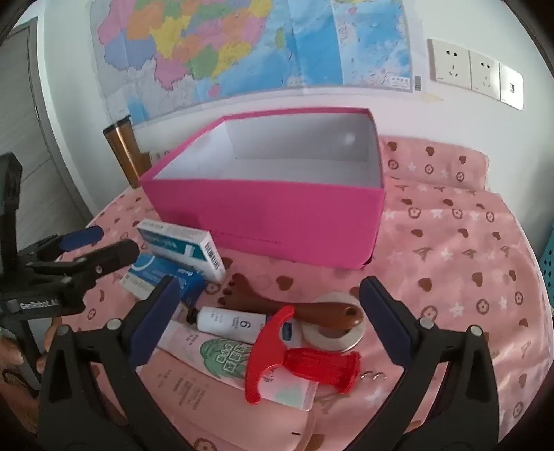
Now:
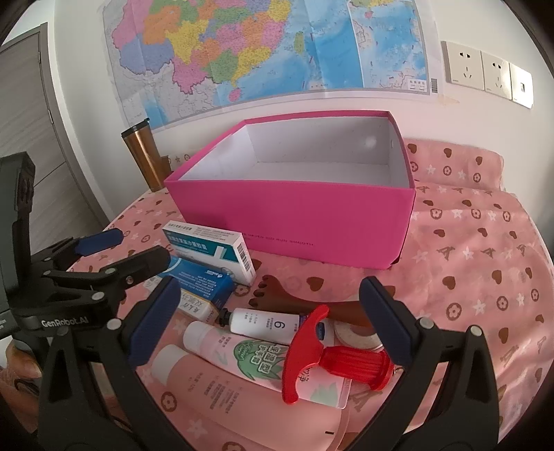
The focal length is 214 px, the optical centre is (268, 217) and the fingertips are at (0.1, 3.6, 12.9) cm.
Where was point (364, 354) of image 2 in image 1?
[329, 357]
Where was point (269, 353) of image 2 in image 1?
[235, 352]
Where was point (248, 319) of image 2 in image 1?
[214, 318]
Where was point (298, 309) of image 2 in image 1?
[265, 309]
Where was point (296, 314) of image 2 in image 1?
[263, 314]
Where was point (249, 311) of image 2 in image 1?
[216, 310]
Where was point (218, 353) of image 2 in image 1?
[185, 350]
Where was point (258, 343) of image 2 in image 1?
[224, 342]
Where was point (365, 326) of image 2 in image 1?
[332, 328]
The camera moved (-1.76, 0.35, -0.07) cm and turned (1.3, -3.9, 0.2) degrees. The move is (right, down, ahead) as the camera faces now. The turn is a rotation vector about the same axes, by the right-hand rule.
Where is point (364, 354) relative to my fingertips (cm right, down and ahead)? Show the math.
Same point in image 1: (329, 357)
Lens distortion: too large to triangulate
Depth by eye ≈ 11.9 cm
Right of the camera ≈ 6.9 cm
Down from the camera ≈ 9.9 cm
Offset = (right, down, depth) - fingertips = (6.9, 9.9, 11.9) - (0.1, 3.6, 12.9) = (6.8, 6.3, -1.0) cm
If I closed now, would that point be between the fingertips? no
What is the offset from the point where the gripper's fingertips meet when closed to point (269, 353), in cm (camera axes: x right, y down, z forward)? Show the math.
Same point in image 1: (235, 352)
Lens distortion: too large to triangulate
Depth by eye ≈ 14.4 cm
Right of the camera ≈ 0.1 cm
Down from the camera ≈ 10.7 cm
Offset = (right, down, depth) - fingertips = (0.1, 10.7, 14.4) - (0.1, 3.6, 12.9) = (0.0, 7.1, 1.5) cm
If I closed now, would that point be between the fingertips? no
